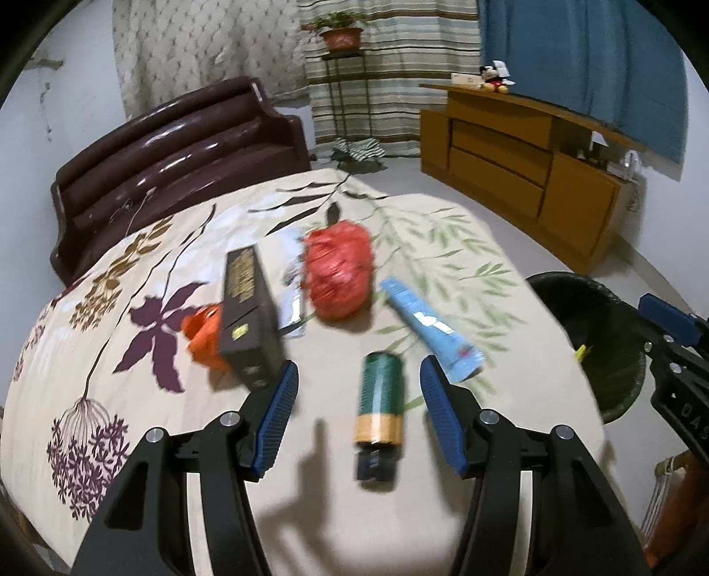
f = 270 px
From where the picture was taken, the tabletop at pixel x=399, y=510 is about 10.3 cm away.
In camera coordinates, the dark box at pixel x=248, y=315 has a depth of 13.1 cm.
Depth-wise, of the light blue tube at pixel x=432, y=330 and the green tube at pixel x=379, y=399, the nearer is the green tube.
With the spot at pixel x=524, y=175 set to zero depth, the spot at pixel x=242, y=134 sits at 59.2 cm.
Comparing how far the spot at pixel x=376, y=128 and the red bag at pixel x=339, y=275 are from the camera, the farther is the spot at pixel x=376, y=128.
Of the spot at pixel x=562, y=178 and the spot at pixel x=351, y=299, the one nearer the lens is the spot at pixel x=351, y=299.
